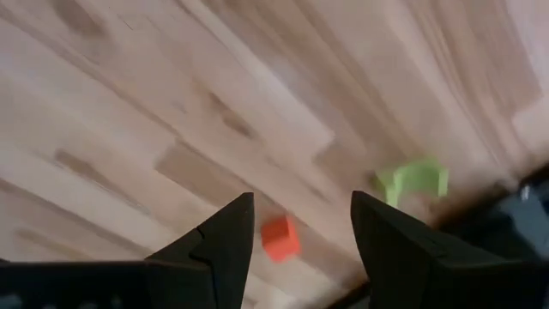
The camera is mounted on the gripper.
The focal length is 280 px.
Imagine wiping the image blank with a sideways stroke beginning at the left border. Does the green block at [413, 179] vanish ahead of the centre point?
no

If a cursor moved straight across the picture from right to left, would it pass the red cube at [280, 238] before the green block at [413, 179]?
no

